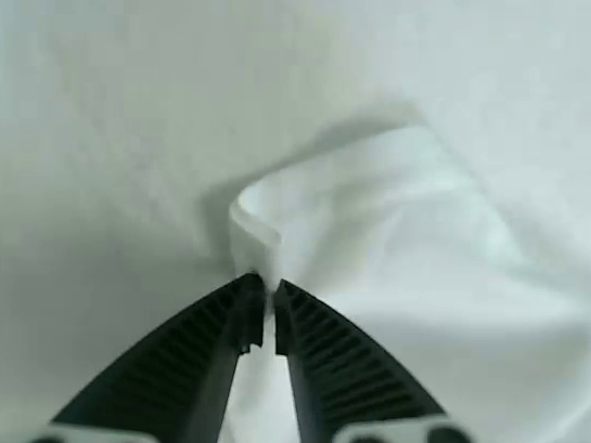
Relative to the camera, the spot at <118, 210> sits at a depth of 0.130 metres.
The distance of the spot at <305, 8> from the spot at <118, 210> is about 0.071 metres.
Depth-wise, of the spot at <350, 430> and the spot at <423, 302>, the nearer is the spot at <350, 430>.
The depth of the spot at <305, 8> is 0.124 metres.
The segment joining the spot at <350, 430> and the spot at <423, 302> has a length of 0.066 metres.
